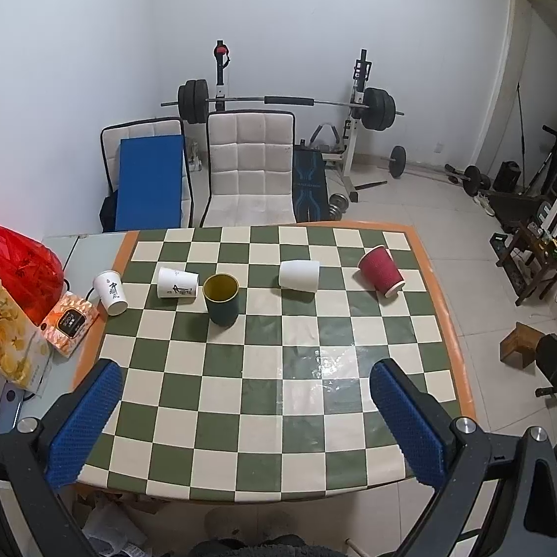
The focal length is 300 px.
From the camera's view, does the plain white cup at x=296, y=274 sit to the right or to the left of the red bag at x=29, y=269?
right
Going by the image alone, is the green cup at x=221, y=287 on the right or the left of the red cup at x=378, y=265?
left
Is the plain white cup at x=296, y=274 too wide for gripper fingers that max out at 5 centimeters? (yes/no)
yes
